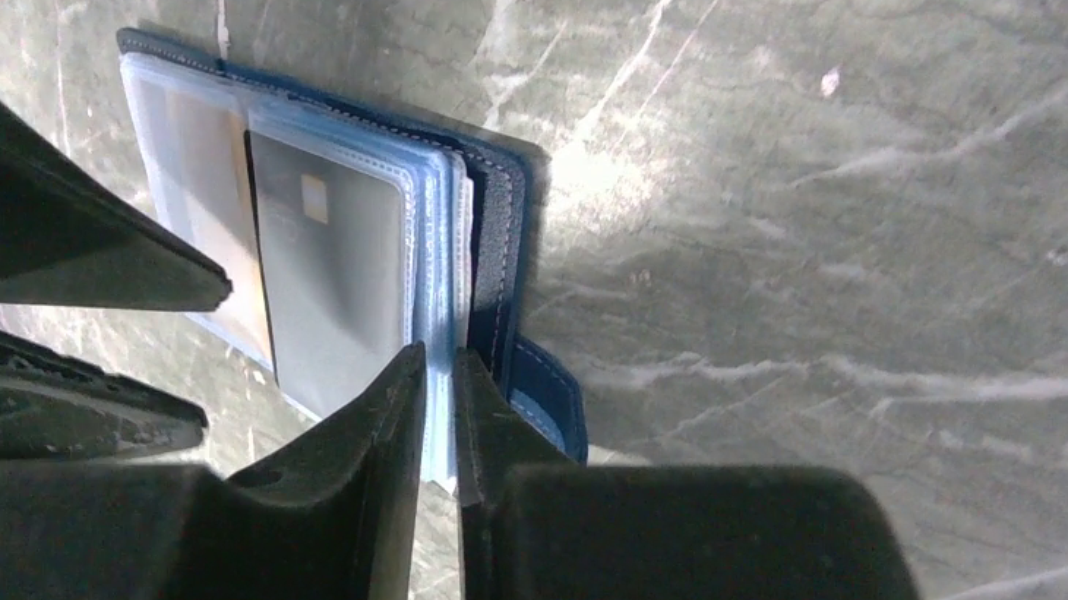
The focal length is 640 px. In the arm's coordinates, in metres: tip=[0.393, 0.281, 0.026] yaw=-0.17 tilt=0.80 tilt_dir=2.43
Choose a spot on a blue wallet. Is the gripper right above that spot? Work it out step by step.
Blue wallet: at (539, 385)
Going straight down, the gripper lands at: (469, 339)
Offset right in the image ≈ 0.023 m
Offset up in the image ≈ -0.002 m
Image right, in the arm's axes = (cos(yaw), sin(yaw)) = (cos(-0.17), sin(-0.17)) = (0.986, -0.169)
Image up, in the arm's axes = (-sin(yaw), cos(yaw)) = (0.169, 0.986)
Move = offset right * image right + offset up * image up = 0.023 * (0.986, -0.169) + (-0.002) * (0.169, 0.986) = (0.022, -0.006) m
New position = tip + move = (0.393, 0.281) + (0.022, -0.006) = (0.415, 0.275) m
Distance to move = sqrt(0.022^2 + (-0.006)^2) = 0.023 m
Lined up (within 0.02 m)? 0.023 >= 0.02, so no
